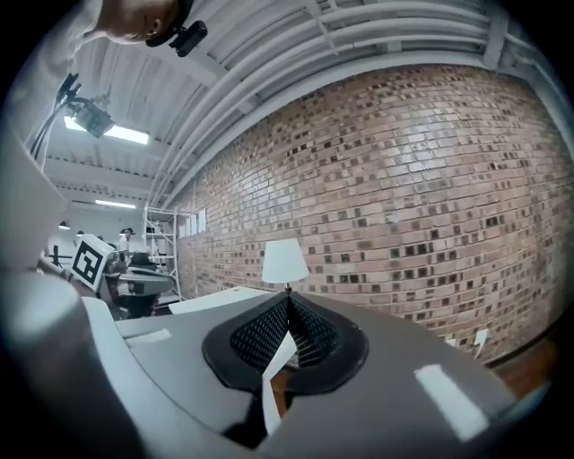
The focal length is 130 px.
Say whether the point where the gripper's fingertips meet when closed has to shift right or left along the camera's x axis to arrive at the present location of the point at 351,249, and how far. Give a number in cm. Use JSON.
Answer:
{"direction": "right", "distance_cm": 35.5}

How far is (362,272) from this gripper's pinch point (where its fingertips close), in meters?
0.72

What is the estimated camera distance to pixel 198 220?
1701 millimetres

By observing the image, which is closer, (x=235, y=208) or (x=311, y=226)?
(x=311, y=226)

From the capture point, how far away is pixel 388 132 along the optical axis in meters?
0.61

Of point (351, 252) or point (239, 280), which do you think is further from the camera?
point (239, 280)

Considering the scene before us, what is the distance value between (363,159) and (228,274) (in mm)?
1485

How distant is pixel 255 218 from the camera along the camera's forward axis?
3.616 feet

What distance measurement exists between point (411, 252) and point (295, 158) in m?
0.94

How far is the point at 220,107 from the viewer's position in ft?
3.47

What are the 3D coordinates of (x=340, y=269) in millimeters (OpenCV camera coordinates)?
(297, 250, 726)

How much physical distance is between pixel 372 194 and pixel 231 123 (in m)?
1.95

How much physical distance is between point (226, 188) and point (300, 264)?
122.3cm

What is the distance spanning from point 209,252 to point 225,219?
0.51 metres

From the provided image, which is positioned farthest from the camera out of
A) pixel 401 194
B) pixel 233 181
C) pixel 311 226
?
pixel 233 181

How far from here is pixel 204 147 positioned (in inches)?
74.46

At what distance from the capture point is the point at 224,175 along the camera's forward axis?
56.12 inches

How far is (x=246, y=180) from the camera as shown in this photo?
1.21 m

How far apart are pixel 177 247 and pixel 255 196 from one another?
91.58 inches

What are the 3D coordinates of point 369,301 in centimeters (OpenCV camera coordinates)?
(44.7, 41.8, 62.1)

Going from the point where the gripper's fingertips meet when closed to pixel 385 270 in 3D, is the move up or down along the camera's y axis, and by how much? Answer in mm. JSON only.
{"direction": "down", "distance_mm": 181}

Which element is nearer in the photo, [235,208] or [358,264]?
[358,264]

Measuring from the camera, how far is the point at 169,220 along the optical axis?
254.2 centimetres

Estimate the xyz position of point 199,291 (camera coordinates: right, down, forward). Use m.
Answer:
(-1.267, 0.949, 1.625)

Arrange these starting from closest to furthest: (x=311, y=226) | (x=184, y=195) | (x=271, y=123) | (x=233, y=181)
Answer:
(x=311, y=226)
(x=271, y=123)
(x=233, y=181)
(x=184, y=195)

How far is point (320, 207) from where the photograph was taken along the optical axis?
0.82 m

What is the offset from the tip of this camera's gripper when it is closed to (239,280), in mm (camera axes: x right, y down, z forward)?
(-448, 453, 1058)
